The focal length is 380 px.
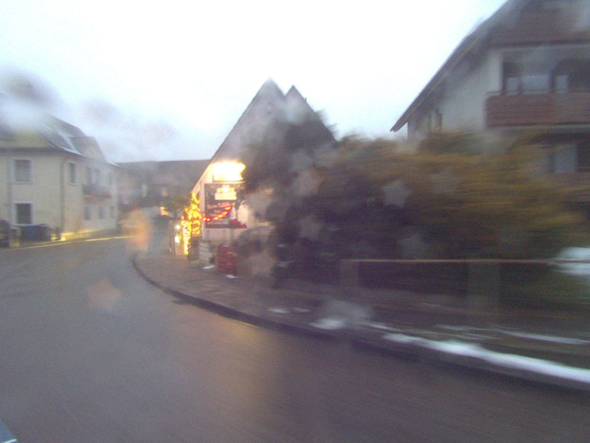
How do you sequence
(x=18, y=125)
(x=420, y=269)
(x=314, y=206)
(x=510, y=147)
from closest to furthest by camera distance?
(x=510, y=147), (x=420, y=269), (x=314, y=206), (x=18, y=125)

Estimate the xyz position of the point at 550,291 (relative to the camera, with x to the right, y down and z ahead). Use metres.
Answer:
(3.61, 0.96, 5.57)

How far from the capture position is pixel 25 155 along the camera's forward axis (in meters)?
28.4

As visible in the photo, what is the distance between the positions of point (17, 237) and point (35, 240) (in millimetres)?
4056

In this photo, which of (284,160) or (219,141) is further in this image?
(219,141)

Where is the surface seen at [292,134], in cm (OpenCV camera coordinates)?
(-5, -167, 759)

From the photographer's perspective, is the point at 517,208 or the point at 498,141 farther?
the point at 498,141

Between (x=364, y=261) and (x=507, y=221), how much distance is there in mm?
2543

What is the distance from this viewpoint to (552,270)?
5.66 metres

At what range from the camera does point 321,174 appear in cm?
730

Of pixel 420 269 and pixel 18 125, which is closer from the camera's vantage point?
pixel 420 269

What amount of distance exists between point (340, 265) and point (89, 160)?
32.7 metres

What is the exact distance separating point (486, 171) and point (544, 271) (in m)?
1.65

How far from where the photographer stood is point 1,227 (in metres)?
26.1

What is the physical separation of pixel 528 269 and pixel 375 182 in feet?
8.41

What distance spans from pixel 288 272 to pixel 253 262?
1.80 metres

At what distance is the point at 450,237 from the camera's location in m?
6.07

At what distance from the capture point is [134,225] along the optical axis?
132 feet

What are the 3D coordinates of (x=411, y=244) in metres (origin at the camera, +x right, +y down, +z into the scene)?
(1.99, 0.38, 6.63)

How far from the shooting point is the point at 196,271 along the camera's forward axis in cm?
1163

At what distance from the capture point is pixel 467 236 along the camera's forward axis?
19.5 feet

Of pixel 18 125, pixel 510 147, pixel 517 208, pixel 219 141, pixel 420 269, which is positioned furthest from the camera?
pixel 18 125

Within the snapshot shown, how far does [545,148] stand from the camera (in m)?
5.61
